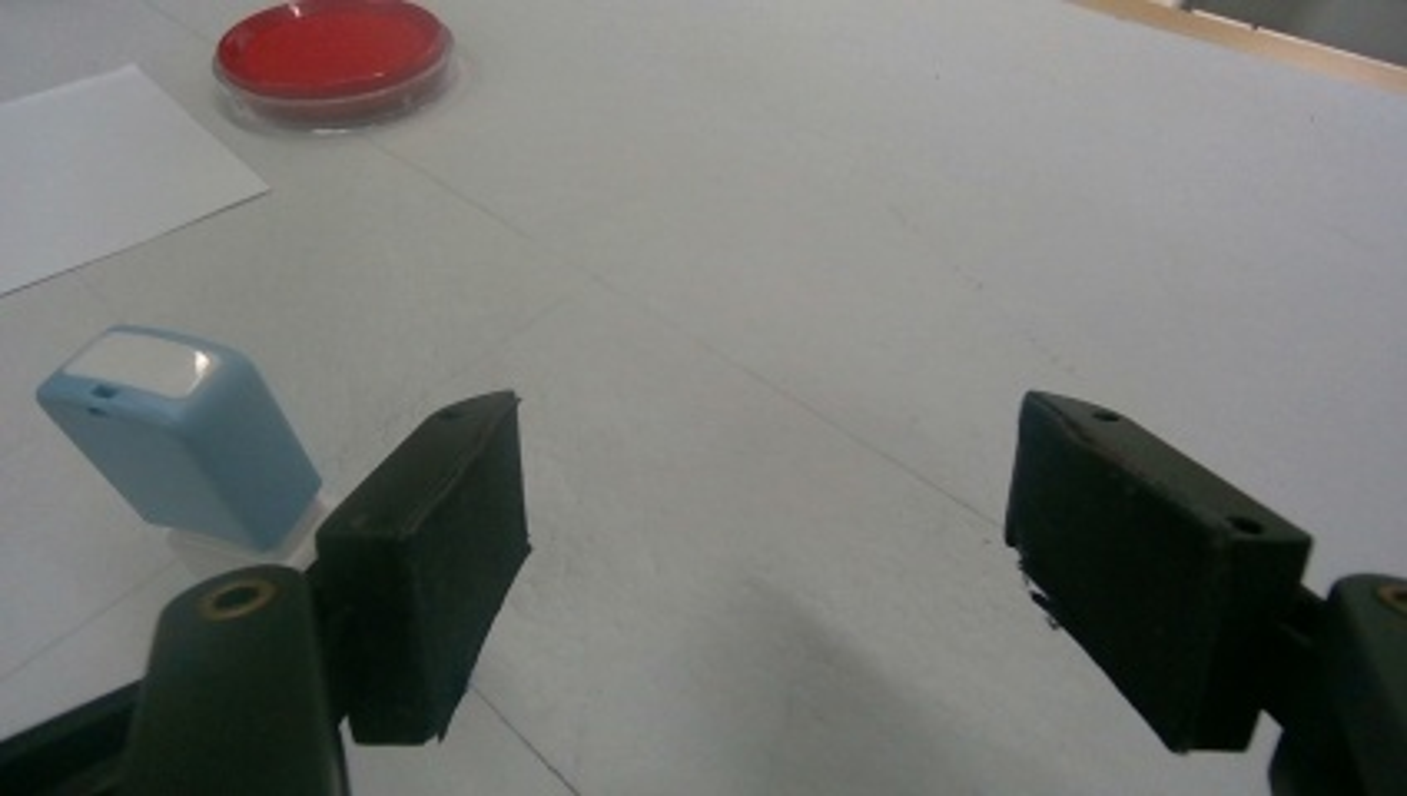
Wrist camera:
**Question:** To pick up the small blue holder @ (157, 399), how wide is it across (m)?
**Answer:** Approximately 0.04 metres

**Question:** How far away does the small blue holder @ (157, 399) sit from the point where this was shot (m)?
**Answer:** Approximately 0.09 metres

